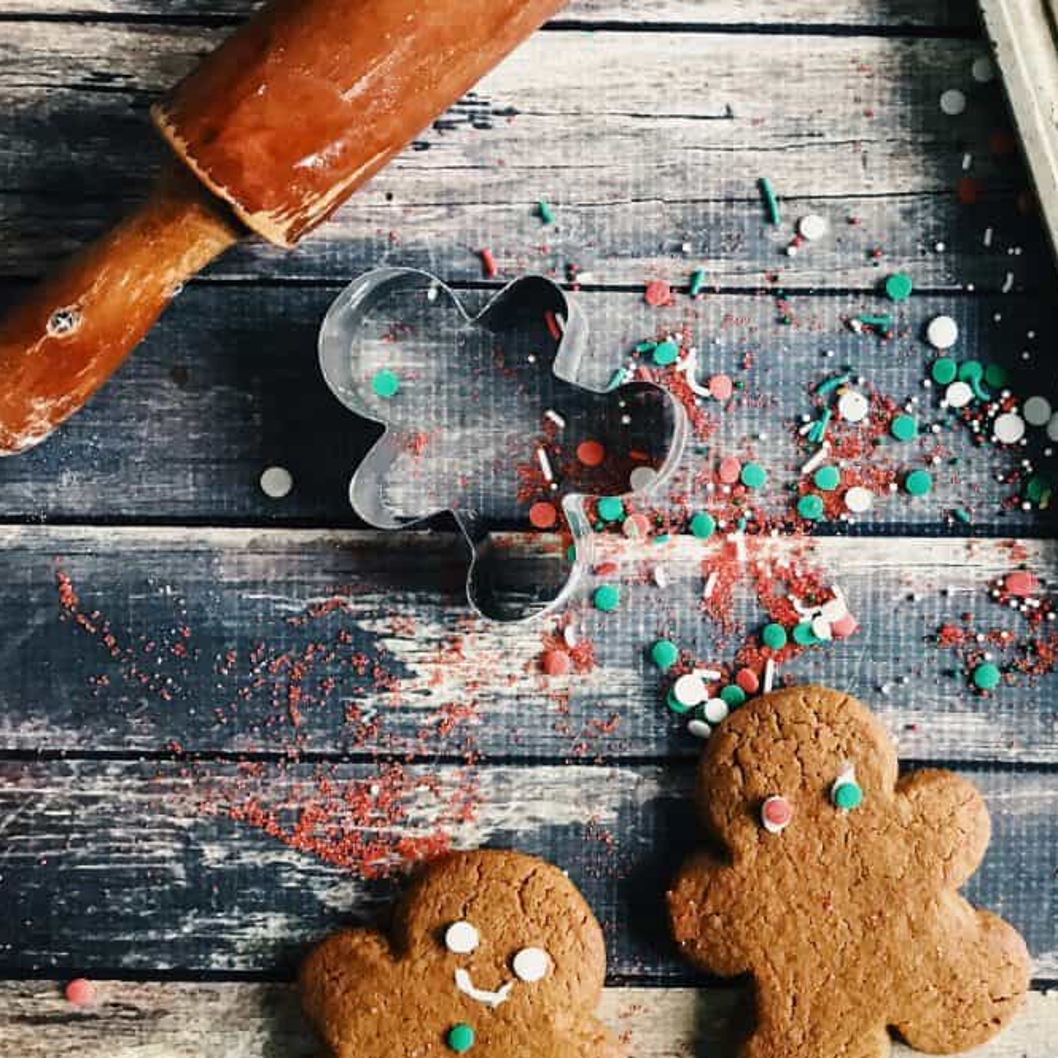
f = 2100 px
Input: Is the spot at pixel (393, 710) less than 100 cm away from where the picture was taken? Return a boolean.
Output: true
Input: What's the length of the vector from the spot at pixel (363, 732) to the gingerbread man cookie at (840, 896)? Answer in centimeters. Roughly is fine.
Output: 12
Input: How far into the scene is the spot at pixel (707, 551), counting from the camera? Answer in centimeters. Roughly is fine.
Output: 51
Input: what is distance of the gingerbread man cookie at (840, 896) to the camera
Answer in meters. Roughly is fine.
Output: 0.49
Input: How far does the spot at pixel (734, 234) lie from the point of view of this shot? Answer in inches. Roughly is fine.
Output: 20
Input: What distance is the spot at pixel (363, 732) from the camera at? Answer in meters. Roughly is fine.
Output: 0.51
